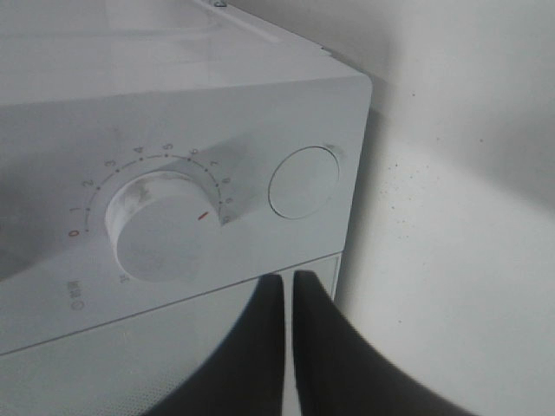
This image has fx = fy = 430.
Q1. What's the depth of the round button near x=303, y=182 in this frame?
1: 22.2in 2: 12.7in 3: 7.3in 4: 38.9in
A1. 3

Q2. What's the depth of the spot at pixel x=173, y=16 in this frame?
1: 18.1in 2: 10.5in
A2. 2

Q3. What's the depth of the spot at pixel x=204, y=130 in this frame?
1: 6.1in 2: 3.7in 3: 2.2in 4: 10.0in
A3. 1

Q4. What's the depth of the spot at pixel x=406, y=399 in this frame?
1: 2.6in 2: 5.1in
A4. 1

